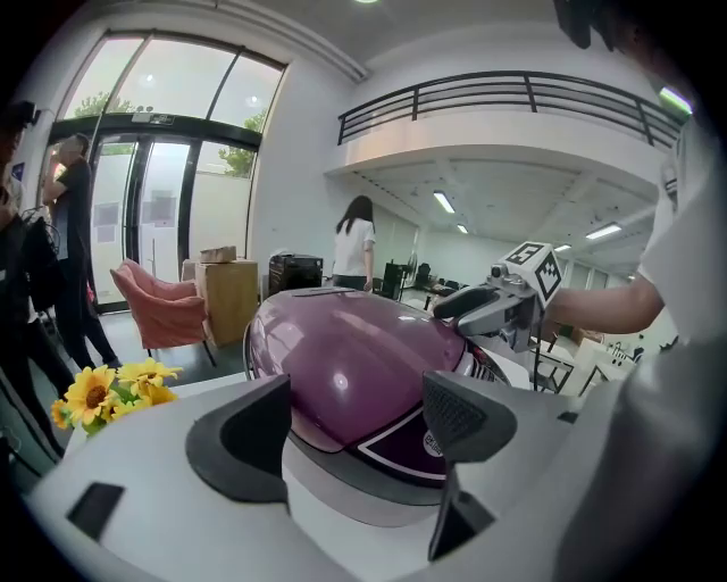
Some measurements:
Input: Calculate the distance from pixel (277, 218) to pixel (428, 271). Give it in m.
Output: 5.27m
Input: whether pixel (510, 213) is farther from the viewer than pixel (503, 193)
Output: yes
Input: How far back from the lens is pixel (428, 271) (m)?
Output: 6.06m
Input: I'd like to know the distance between pixel (236, 234) and pixel (503, 193). Give it in m.
Output: 4.83m
Input: Less than 5.5m between the lens and pixel (277, 218)?
Output: yes
